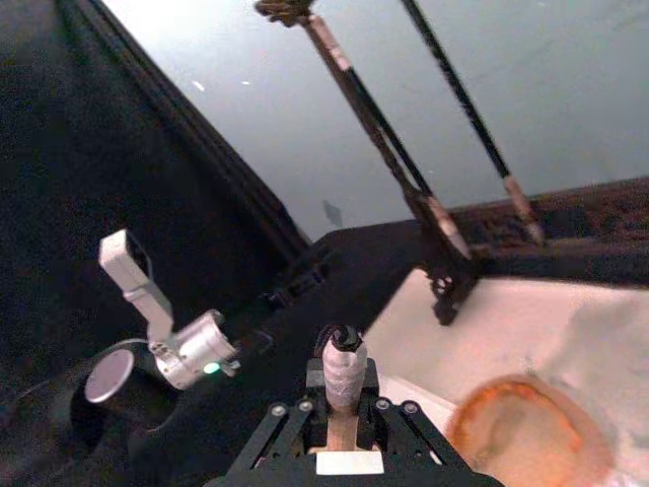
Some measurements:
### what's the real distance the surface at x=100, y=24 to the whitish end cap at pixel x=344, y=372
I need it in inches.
42.7 inches

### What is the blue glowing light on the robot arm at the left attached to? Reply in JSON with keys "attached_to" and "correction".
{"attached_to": "a silver-white cylindrical part of the arm", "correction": "the glowing light is green, not blue"}

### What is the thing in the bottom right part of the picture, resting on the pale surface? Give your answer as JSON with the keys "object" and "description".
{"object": "unclear round item", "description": "a blurry, roughly circular tan thing with an orange-brown rim, a bit like a shallow dish"}

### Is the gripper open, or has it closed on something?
It looks closed around a slim upright piece with a pale wrapped top.

